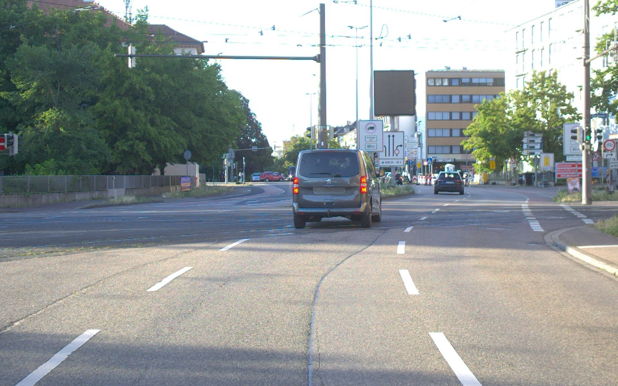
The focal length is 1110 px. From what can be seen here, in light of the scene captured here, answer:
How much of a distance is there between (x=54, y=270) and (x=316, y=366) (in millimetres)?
7614

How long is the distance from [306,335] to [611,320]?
317cm

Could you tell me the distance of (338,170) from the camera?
25459 millimetres

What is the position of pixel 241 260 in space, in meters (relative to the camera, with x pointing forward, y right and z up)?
(16.83, -1.03, -1.02)

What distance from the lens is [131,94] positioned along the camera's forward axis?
7115cm

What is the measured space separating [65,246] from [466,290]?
8.69m

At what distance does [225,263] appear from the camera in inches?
636

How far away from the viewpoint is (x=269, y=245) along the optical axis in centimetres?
1963

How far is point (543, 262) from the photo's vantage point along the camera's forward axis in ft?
56.5

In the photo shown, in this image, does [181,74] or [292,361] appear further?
[181,74]

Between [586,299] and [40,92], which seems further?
[40,92]

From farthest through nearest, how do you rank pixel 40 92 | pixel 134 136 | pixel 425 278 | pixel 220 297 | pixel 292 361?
pixel 134 136
pixel 40 92
pixel 425 278
pixel 220 297
pixel 292 361

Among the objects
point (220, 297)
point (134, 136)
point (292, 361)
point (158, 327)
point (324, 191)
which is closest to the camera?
point (292, 361)

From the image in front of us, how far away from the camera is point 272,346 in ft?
29.9

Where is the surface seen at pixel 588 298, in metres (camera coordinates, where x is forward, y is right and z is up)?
(12.60, 3.19, -1.19)

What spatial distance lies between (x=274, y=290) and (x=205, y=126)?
63.7 m

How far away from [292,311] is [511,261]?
266 inches

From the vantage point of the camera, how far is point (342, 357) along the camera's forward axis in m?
8.69

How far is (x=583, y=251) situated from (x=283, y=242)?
538 cm

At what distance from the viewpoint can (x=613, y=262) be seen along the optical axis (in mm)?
16627

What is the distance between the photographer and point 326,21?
44.4 m

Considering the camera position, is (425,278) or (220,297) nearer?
(220,297)

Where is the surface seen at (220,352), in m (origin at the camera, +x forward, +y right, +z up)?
(8.74, -0.70, -1.25)
